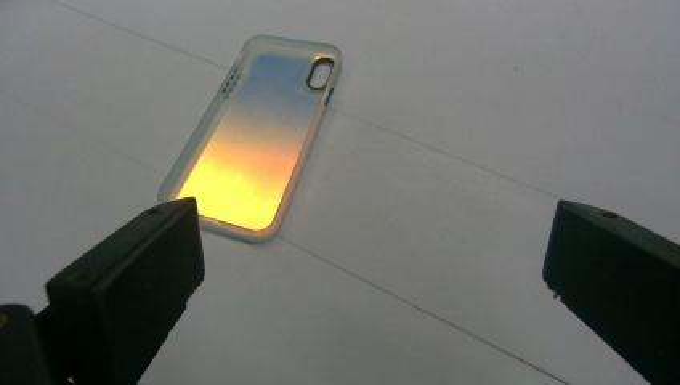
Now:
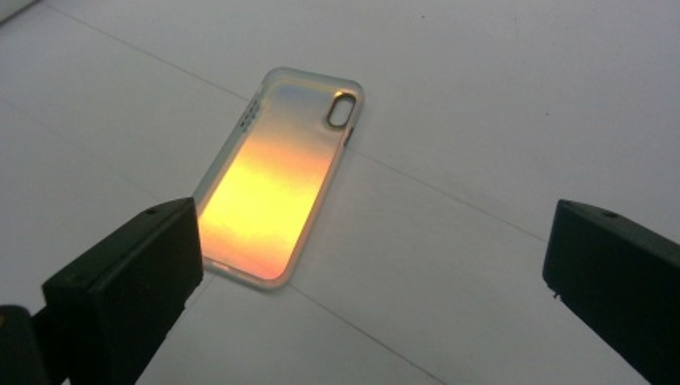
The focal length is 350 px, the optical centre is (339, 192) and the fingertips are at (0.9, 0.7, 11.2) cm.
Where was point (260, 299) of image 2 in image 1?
[250, 251]
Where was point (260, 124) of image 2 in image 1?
[241, 90]
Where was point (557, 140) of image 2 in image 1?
[528, 93]
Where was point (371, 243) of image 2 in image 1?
[354, 193]
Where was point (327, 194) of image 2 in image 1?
[310, 151]
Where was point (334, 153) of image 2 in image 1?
[315, 113]
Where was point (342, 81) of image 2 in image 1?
[320, 45]
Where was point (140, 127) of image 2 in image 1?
[121, 99]
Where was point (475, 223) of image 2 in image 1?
[453, 170]
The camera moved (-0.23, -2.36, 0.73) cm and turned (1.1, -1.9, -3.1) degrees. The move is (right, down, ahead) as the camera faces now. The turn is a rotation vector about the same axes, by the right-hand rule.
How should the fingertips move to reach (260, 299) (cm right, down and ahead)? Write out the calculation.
Same point in image 1: (250, 251)
Lens distortion: small
Without the rotation = (250, 251) rotated by (-1.1, 1.9, 3.1) degrees = (259, 253)
Disparity in y = 253 − 299 = -46 px
Pixels from centre = 253 − 192 = 61 px
Depth = (focal length × move down − pixels from centre × move ahead) / disparity = (350 × (-2.36) − 61 × 0.73) / (-46) = (-826 − 44.53) / (-46) = -870.53 / (-46) = 18.9 cm
Right of the camera = (x − centre x) × depth / focal length = (260 − 339) × 18.9 / 350 = -4.3 cm
Down from the camera = (y − centre y) × depth / focal length = (299 − 192) × 18.9 / 350 = 5.8 cm
Offset = (right, down, depth) − fingertips = (-4.3, 5.8, 18.9) − (0.9, 0.7, 11.2) = (-5.2, 5.1, 7.7) cm
Would the fingertips close on that exact spot? no
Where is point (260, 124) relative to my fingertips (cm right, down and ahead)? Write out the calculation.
Same point in image 1: (241, 90)
Lens distortion: small
Without the rotation = (241, 90) rotated by (-1.1, 1.9, 3.1) degrees = (259, 93)
Disparity in y = 93 − 124 = -31 px
Pixels from centre = 93 − 192 = -99 px
Depth = (focal length × move down − pixels from centre × move ahead) / disparity = (350 × (-2.36) − (-99) × 0.73) / (-31) = (-826 − (-72.27)) / (-31) = -753.73 / (-31) = 24.3 cm
Right of the camera = (x − centre x) × depth / focal length = (260 − 339) × 24.3 / 350 = -5.5 cm
Down from the camera = (y − centre y) × depth / focal length = (124 − 192) × 24.3 / 350 = -4.7 cm
Offset = (right, down, depth) − fingertips = (-5.5, -4.7, 24.3) − (0.9, 0.7, 11.2) = (-6.4, -5.4, 13.1) cm
Would the fingertips close on that exact spot? no
